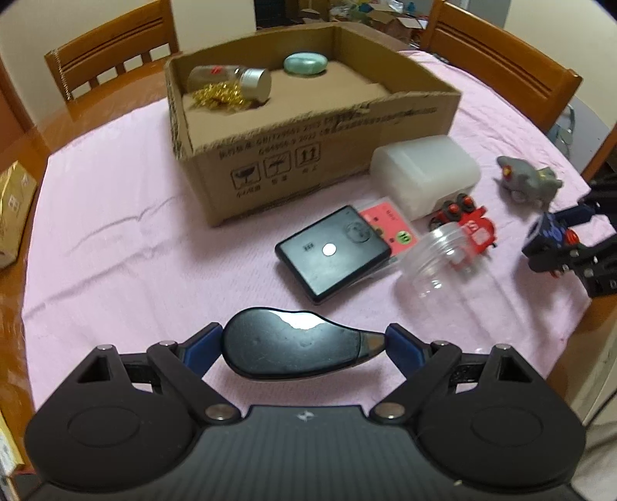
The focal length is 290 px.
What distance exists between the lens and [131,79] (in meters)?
0.40

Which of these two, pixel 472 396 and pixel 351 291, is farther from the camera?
pixel 351 291

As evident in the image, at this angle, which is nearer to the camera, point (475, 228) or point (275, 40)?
point (475, 228)

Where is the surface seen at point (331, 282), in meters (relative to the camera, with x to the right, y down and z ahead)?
(0.016, 0.015, 0.180)

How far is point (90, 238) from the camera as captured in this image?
8.59 inches

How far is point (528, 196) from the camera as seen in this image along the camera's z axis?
0.22 m

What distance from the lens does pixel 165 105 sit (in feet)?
1.07

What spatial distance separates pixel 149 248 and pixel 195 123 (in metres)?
0.15

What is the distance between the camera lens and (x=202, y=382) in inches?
2.84

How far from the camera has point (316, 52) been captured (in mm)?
348

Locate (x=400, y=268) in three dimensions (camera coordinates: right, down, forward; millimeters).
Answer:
(64, 6, 185)

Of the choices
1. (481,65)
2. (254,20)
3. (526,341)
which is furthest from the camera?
(254,20)

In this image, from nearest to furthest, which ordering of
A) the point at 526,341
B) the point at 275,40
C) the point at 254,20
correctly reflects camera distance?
the point at 526,341, the point at 275,40, the point at 254,20

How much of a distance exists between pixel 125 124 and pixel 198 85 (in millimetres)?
131

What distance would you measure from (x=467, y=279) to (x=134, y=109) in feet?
1.55

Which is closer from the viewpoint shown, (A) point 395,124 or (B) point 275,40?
(A) point 395,124

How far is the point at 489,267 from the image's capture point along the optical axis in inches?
8.14

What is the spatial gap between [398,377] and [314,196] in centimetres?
15.6

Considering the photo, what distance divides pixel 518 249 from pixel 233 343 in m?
0.25

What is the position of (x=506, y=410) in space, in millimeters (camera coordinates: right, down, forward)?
(49, 37, 50)

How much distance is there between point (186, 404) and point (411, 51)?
0.61 m

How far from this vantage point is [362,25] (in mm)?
540

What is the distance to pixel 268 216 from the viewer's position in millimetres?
228
